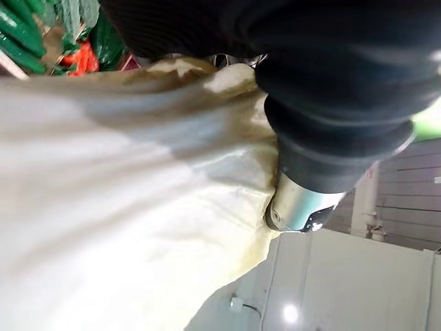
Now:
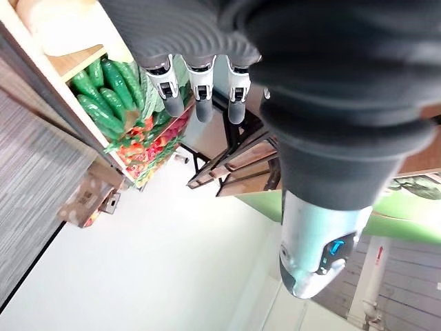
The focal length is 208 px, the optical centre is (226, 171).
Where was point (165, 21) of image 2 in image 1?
moved
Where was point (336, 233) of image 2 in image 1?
on the gripper
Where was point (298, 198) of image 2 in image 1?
on the gripper
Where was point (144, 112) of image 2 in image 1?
[66, 18]
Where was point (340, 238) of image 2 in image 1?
on the gripper
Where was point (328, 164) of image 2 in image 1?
on the gripper
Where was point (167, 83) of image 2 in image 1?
moved
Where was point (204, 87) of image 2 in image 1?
moved
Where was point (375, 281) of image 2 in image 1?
[372, 193]
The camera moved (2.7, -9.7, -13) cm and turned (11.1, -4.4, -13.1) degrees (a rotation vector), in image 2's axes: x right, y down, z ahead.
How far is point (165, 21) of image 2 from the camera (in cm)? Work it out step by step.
Match in image 1: it moved, so can't triangulate
Depth by eye ≈ 7.1 cm
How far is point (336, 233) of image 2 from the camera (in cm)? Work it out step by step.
Match in image 1: it moves with the camera, so can't triangulate
Depth by eye ≈ 8.3 cm
